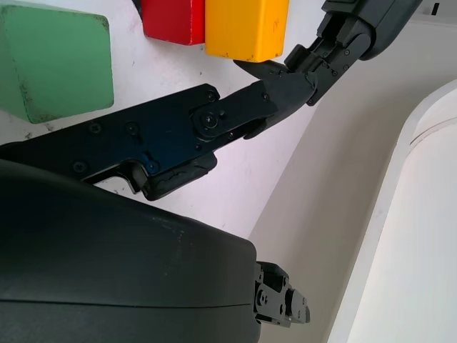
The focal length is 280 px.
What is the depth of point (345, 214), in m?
0.924
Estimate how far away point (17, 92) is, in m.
0.118
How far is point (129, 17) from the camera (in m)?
0.201
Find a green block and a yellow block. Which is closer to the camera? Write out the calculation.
Green block: at (56, 74), depth: about 12.6 cm
Yellow block: at (245, 28), depth: about 18.7 cm
Comparison: 12.6 < 18.7
Closer to the camera: green block
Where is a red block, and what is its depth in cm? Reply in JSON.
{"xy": [170, 21], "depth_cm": 20.0}
